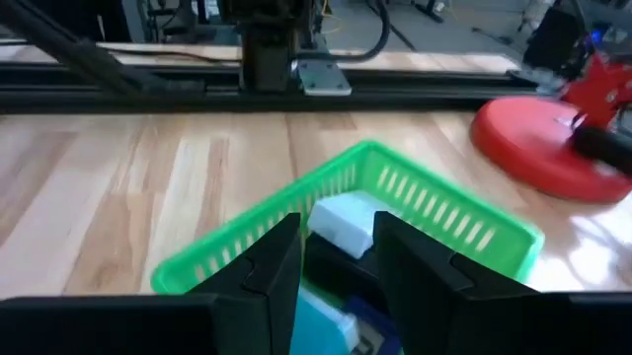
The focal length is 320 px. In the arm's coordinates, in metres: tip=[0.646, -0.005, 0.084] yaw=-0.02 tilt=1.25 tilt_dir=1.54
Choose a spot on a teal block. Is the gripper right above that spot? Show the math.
Teal block: at (318, 315)
Going straight down, the gripper lands at: (336, 309)
Error right in the image: about -0.008 m
Error up in the image: about -0.003 m
Image right, in the arm's axes = (cos(yaw), sin(yaw)) = (cos(-0.02), sin(-0.02)) = (1.000, -0.020)
Image up, in the arm's axes = (-sin(yaw), cos(yaw)) = (0.020, 1.000)
Move = error right * image right + error up * image up = -0.008 * (1.000, -0.020) + (-0.003) * (0.020, 1.000) = (-0.008, -0.003) m
Target = tip + move = (0.646, -0.005) + (-0.008, -0.003) = (0.638, -0.008) m
Length of the move = sqrt((-0.008)^2 + (-0.003)^2) = 0.009 m
Lined up (within 0.02 m)? 0.009 < 0.02, so yes
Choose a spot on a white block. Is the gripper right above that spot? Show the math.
White block: at (344, 222)
Going straight down, the gripper lands at: (336, 309)
Error right in the image: about 0.005 m
Error up in the image: about 0.041 m
Image right, in the arm's axes = (cos(yaw), sin(yaw)) = (cos(-0.02), sin(-0.02)) = (1.000, -0.020)
Image up, in the arm's axes = (-sin(yaw), cos(yaw)) = (0.020, 1.000)
Move = error right * image right + error up * image up = 0.005 * (1.000, -0.020) + 0.041 * (0.020, 1.000) = (0.006, 0.041) m
Target = tip + move = (0.646, -0.005) + (0.006, 0.041) = (0.652, 0.036) m
Length of the move = sqrt(0.006^2 + 0.041^2) = 0.041 m
Lined up (within 0.02 m)? 0.041 >= 0.02, so no
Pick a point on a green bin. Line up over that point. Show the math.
Green bin: at (425, 211)
Going straight down, the gripper lands at: (336, 309)
Error right in the image: about 0.061 m
Error up in the image: about 0.073 m
Image right, in the arm's axes = (cos(yaw), sin(yaw)) = (cos(-0.02), sin(-0.02)) = (1.000, -0.020)
Image up, in the arm's axes = (-sin(yaw), cos(yaw)) = (0.020, 1.000)
Move = error right * image right + error up * image up = 0.061 * (1.000, -0.020) + 0.073 * (0.020, 1.000) = (0.062, 0.072) m
Target = tip + move = (0.646, -0.005) + (0.062, 0.072) = (0.708, 0.067) m
Length of the move = sqrt(0.062^2 + 0.072^2) = 0.095 m
Lined up before moving (within 0.02 m)? 0.095 >= 0.02, so no
